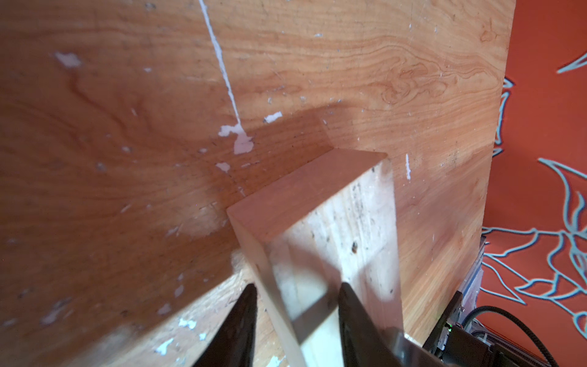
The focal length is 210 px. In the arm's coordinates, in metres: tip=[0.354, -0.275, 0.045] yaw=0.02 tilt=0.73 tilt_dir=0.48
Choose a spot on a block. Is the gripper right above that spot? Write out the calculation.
Block: at (349, 228)
Spot straight below the gripper: (297, 293)
Error right in the picture: about 0.018 m
Error up in the picture: about 0.031 m
Picture right, in the arm's axes = (cos(yaw), sin(yaw)) = (cos(0.02), sin(0.02)) = (1.000, 0.020)
Picture up, in the arm's axes = (-sin(yaw), cos(yaw)) = (-0.020, 1.000)
Move = error right * picture right + error up * picture up = 0.018 * (1.000, 0.020) + 0.031 * (-0.020, 1.000) = (0.017, 0.031) m
Target = tip + move = (0.354, -0.275) + (0.017, 0.031) = (0.371, -0.244) m
Length of the move = sqrt(0.017^2 + 0.031^2) = 0.035 m
Lined up (within 0.02 m)? 0.035 >= 0.02, so no
